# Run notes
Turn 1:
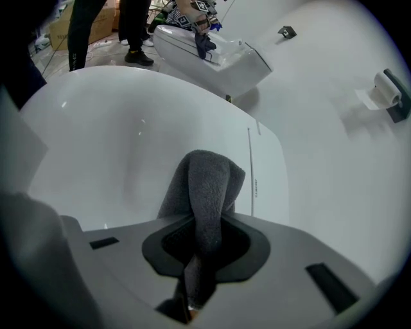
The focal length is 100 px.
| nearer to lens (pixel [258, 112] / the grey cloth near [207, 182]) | The grey cloth near [207, 182]. |
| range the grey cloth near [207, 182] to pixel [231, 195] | 37 millimetres. |
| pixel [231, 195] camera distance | 112 millimetres. |
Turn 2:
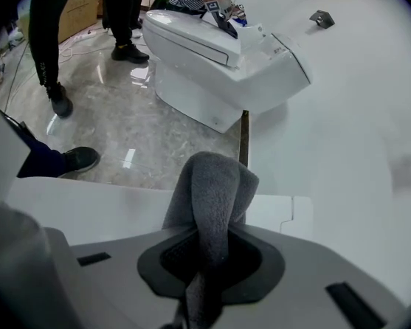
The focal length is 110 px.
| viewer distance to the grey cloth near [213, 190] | 93 millimetres. |
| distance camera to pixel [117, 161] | 467 millimetres. |
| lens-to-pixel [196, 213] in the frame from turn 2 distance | 90 millimetres. |
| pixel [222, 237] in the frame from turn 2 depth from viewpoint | 81 millimetres. |
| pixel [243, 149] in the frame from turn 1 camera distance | 176 millimetres. |
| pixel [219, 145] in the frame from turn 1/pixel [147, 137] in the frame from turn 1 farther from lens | Pixel [219, 145] in the frame from turn 1. |
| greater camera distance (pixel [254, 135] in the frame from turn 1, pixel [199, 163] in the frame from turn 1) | Pixel [254, 135] in the frame from turn 1. |
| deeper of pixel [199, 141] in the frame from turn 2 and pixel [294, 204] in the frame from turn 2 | Pixel [199, 141] in the frame from turn 2. |
